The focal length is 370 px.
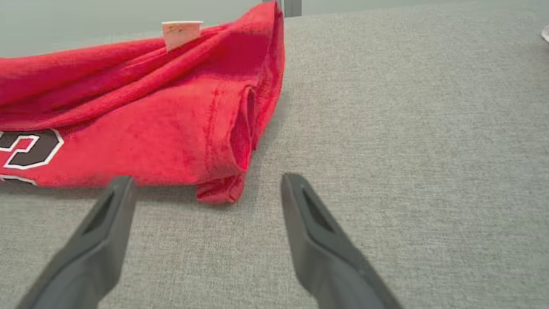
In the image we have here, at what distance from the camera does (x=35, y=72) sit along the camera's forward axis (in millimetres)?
220

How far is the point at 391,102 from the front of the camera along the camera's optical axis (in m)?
0.28

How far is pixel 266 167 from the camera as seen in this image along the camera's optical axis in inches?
9.34

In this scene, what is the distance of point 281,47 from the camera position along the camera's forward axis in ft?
0.83

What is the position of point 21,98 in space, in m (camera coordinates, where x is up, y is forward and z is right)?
(0.041, 0.229, -0.178)

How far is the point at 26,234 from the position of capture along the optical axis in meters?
0.20

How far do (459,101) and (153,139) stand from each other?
8.21 inches

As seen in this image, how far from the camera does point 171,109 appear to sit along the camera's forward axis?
0.690 ft

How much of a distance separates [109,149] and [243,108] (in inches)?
3.44

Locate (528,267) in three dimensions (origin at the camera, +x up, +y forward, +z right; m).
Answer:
(-0.051, 0.189, 0.114)

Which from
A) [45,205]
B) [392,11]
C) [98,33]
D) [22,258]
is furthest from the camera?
[98,33]

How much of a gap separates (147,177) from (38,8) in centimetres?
76.3

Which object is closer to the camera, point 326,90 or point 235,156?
point 235,156

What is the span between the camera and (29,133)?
9.22 inches

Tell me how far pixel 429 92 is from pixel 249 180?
15.1 cm

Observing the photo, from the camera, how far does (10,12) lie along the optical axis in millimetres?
724

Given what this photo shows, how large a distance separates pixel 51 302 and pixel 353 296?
0.188 feet

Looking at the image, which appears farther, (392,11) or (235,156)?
(392,11)

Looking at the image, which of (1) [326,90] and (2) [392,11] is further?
(2) [392,11]

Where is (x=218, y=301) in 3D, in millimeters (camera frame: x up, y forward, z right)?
(-72, 178, -27)

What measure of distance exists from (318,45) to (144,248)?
0.25 metres

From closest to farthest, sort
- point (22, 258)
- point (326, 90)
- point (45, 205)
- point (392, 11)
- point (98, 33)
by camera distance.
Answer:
point (22, 258), point (45, 205), point (326, 90), point (392, 11), point (98, 33)

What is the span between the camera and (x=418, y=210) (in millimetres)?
212
